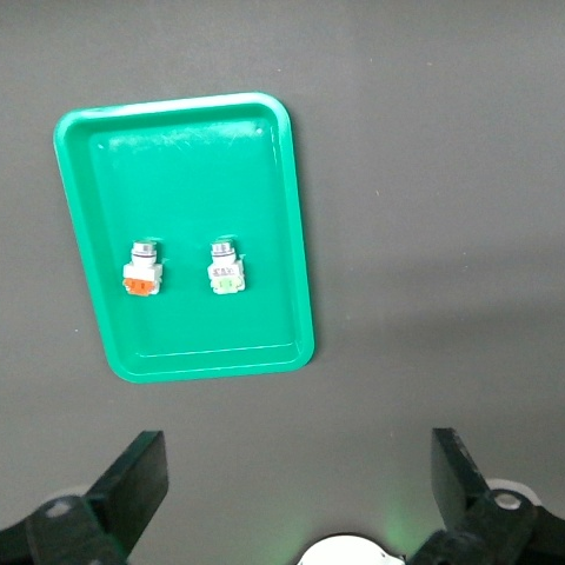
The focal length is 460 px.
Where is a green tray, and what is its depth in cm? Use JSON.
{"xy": [183, 175], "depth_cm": 53.9}
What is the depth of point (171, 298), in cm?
58.0
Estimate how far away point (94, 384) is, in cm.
61.5
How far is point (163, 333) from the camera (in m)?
0.594
